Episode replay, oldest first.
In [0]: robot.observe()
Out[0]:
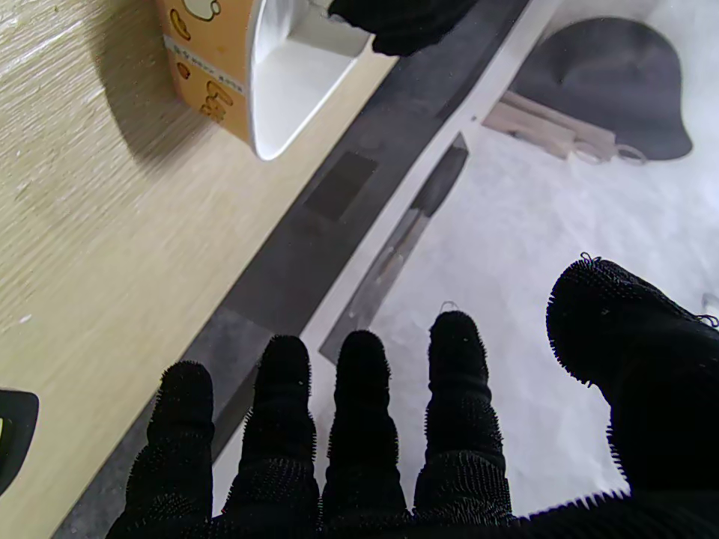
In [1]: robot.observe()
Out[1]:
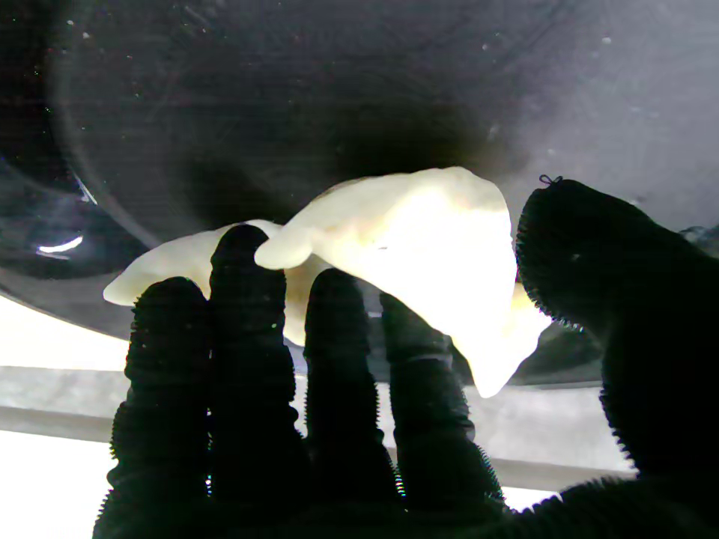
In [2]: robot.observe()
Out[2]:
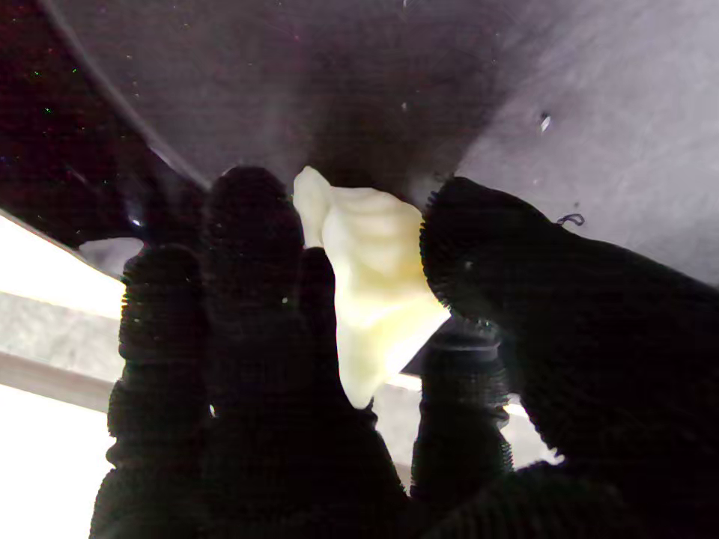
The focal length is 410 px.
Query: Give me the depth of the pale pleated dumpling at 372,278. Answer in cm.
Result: 12.0 cm or so.
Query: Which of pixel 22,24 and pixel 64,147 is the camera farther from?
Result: That's pixel 64,147.
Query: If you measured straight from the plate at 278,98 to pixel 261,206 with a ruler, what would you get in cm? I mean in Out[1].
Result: Looks like 4.2 cm.
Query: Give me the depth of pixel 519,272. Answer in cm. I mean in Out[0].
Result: Estimated at 52.1 cm.
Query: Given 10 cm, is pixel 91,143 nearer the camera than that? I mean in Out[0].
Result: No.
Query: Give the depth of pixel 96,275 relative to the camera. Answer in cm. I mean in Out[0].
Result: It's about 23.5 cm away.
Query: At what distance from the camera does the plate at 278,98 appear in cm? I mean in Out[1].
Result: Roughly 8.5 cm.
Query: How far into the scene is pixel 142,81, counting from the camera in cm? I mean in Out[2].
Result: Somewhere near 9.1 cm.
